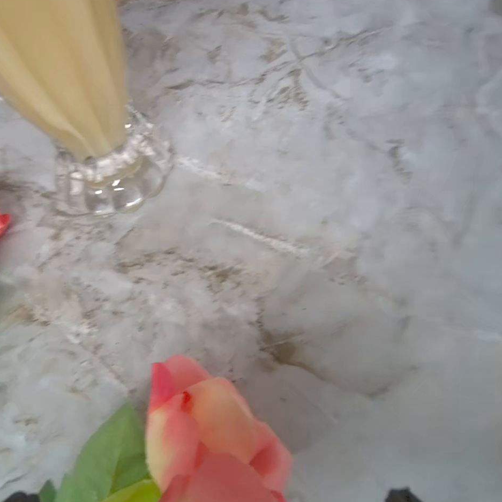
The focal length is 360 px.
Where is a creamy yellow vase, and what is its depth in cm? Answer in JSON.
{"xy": [36, 36], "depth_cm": 16.0}
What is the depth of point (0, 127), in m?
0.32
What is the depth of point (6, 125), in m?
0.32
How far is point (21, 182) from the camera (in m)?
0.29
